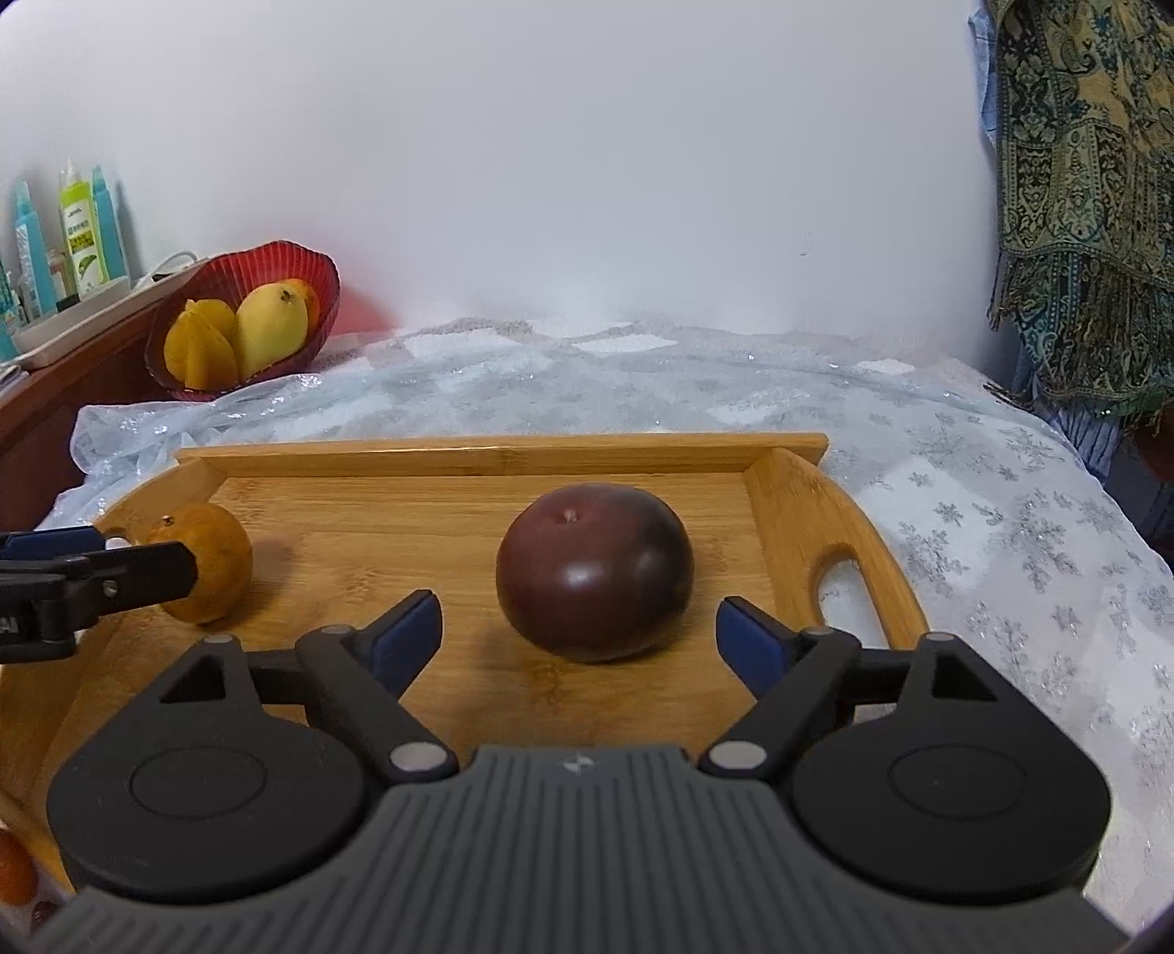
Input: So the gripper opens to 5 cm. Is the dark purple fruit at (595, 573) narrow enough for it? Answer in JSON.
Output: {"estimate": false}
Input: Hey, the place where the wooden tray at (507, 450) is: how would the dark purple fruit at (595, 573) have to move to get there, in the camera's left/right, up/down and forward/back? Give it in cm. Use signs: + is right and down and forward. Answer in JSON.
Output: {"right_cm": -4.0, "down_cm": -4.0, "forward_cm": 10.5}
